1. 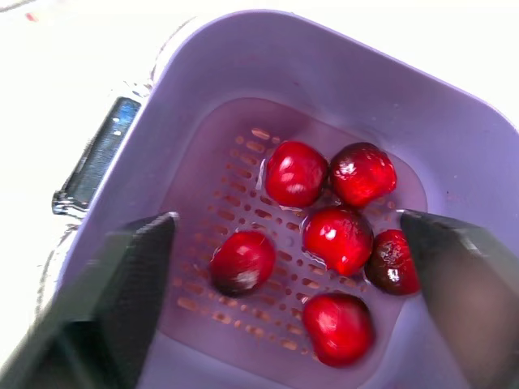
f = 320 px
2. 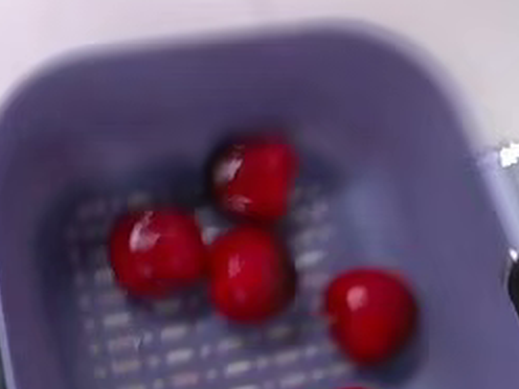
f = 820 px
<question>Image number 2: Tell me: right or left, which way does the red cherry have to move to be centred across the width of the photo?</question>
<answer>Left</answer>
